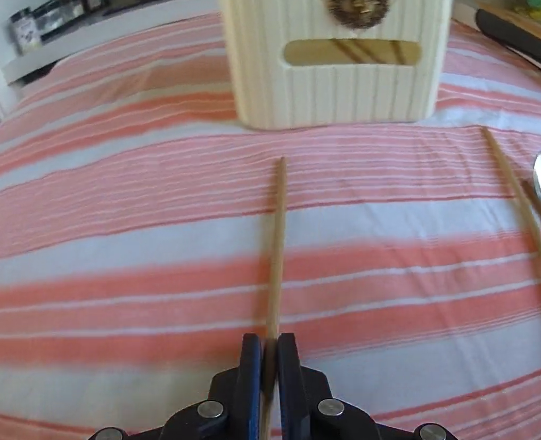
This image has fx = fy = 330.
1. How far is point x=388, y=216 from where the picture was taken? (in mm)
165mm
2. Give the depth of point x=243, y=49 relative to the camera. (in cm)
18.9cm
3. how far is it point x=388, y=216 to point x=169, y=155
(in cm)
14.8cm
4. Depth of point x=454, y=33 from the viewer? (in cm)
46.0cm
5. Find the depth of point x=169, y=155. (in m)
0.217m
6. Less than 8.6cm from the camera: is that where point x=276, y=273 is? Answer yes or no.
No
